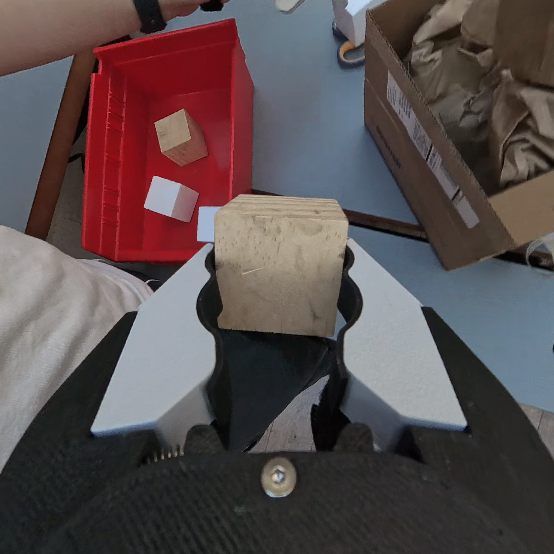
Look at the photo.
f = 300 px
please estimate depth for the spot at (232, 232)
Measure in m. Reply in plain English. The depth is 0.113 meters.
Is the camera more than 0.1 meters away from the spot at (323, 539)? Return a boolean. false
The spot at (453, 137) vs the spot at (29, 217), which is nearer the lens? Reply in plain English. Should be the spot at (453, 137).
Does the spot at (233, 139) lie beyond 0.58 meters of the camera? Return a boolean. false
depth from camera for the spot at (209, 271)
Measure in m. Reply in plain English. It's about 0.109 meters away.
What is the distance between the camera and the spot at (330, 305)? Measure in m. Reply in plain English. I'd estimate 0.122 meters.
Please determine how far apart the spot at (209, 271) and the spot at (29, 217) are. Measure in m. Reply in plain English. 0.462 meters
